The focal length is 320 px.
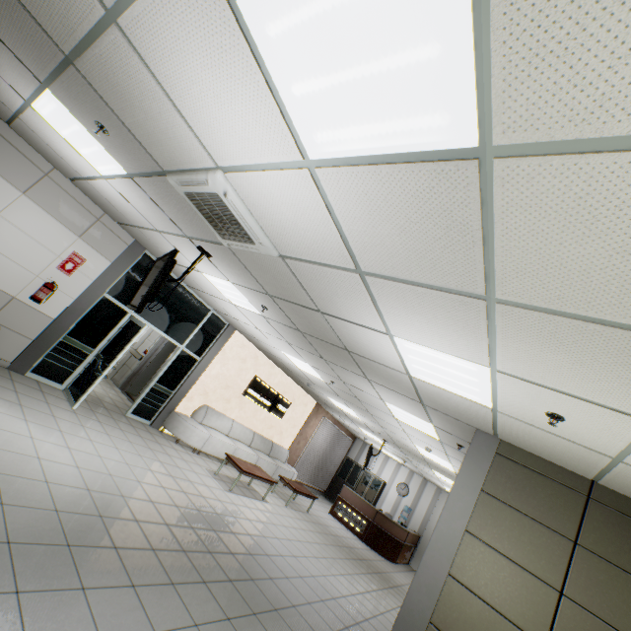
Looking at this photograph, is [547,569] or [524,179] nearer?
[524,179]

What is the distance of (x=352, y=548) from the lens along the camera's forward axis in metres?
9.59

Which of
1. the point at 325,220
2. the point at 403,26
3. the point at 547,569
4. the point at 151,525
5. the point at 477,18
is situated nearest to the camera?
the point at 477,18

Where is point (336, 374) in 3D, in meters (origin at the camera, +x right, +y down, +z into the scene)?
(0.44, 1.22, 6.57)

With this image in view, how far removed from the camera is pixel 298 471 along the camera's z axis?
13.5 meters

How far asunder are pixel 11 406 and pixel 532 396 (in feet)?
21.6

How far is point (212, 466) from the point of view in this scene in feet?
27.0

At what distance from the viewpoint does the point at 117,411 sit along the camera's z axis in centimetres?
749

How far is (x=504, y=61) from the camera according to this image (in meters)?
1.03

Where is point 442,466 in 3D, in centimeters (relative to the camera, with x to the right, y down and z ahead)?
(351, 419, 874)

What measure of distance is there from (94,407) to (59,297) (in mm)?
2413

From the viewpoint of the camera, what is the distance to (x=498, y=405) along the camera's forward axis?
10.8ft

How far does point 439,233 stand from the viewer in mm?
1791

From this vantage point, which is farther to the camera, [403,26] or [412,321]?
[412,321]

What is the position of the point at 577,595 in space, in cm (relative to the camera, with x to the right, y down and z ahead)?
(258, 275, 311)

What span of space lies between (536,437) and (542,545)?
1173mm

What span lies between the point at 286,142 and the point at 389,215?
0.75 meters

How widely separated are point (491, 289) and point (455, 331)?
0.68 meters

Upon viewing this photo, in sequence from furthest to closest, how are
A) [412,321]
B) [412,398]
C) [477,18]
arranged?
[412,398]
[412,321]
[477,18]

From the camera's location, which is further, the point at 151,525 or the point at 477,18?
the point at 151,525

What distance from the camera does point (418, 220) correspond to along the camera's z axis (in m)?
1.80

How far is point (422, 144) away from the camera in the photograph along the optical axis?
1415 mm

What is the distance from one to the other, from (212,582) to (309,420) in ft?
31.7
